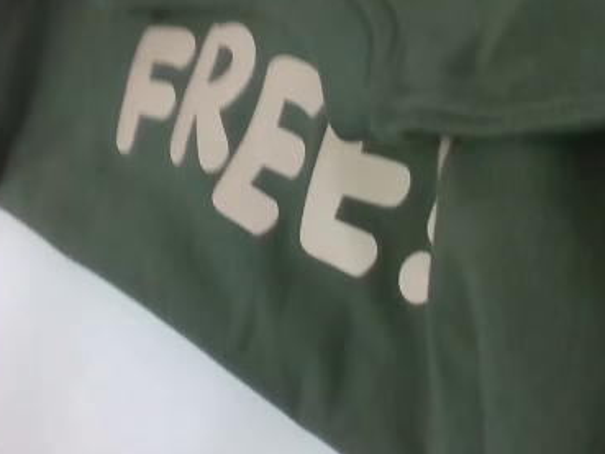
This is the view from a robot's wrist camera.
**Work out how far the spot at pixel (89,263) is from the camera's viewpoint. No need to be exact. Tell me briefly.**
Approximately 363 mm.

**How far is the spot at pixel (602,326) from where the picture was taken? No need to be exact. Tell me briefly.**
About 208 mm.

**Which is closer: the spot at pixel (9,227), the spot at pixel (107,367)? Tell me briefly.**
The spot at pixel (107,367) is closer.

